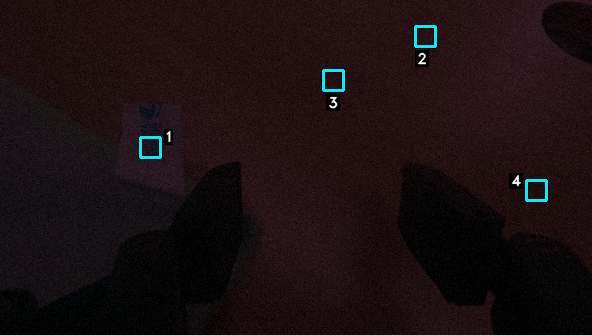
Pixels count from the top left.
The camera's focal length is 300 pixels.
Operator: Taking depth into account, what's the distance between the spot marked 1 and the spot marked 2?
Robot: roughly 5.7 in
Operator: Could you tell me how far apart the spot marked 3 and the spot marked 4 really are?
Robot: roughly 3.9 in
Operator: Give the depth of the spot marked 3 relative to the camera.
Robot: roughly 5.6 in
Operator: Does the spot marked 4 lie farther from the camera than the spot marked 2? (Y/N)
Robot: N
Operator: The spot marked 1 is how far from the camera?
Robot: roughly 4.3 in
